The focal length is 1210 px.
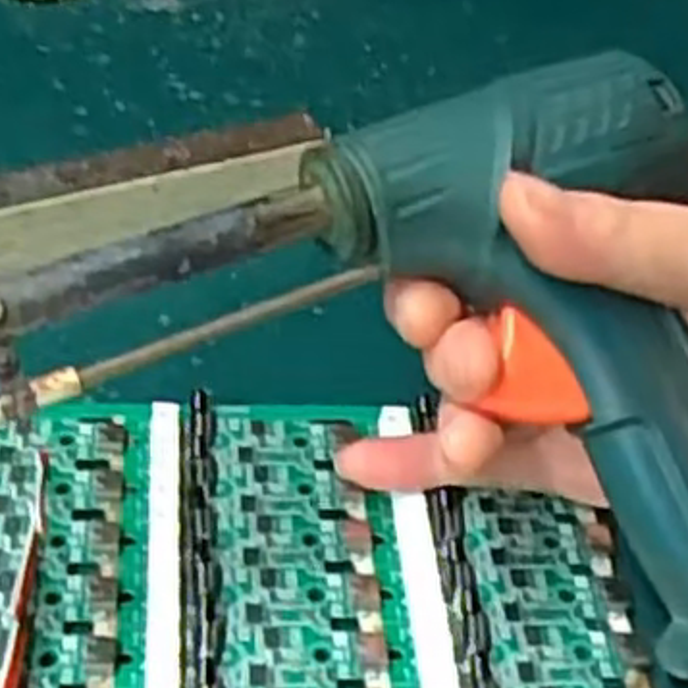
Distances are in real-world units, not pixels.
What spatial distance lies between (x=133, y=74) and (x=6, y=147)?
0.060m

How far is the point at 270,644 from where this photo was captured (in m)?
0.289

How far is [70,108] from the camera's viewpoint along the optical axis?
0.432m

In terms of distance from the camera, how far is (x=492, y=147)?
10.75 inches

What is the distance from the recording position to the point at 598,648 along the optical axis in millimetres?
300

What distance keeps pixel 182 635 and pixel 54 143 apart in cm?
20.4

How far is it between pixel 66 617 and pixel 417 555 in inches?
3.44

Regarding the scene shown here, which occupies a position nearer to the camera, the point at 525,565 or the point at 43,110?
the point at 525,565

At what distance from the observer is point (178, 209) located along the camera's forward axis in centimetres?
37.6

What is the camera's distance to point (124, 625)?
0.944 feet

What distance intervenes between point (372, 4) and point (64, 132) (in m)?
0.155

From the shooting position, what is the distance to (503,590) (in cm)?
30.9

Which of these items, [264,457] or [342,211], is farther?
[264,457]

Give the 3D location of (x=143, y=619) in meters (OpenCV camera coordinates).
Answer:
(-0.048, 0.065, 0.289)

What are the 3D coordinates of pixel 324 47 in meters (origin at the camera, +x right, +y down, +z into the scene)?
(-0.008, -0.120, 0.481)

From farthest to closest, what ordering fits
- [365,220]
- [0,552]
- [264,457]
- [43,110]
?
[43,110] > [264,457] > [0,552] > [365,220]

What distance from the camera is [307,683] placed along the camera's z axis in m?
0.284

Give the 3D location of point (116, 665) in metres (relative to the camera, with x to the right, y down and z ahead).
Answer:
(-0.052, 0.074, 0.280)

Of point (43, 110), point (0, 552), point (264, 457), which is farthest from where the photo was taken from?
point (43, 110)

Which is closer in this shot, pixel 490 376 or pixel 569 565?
pixel 490 376

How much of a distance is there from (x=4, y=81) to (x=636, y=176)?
0.831ft

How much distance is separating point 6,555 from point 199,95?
0.211 metres

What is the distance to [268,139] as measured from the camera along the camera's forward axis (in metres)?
0.384
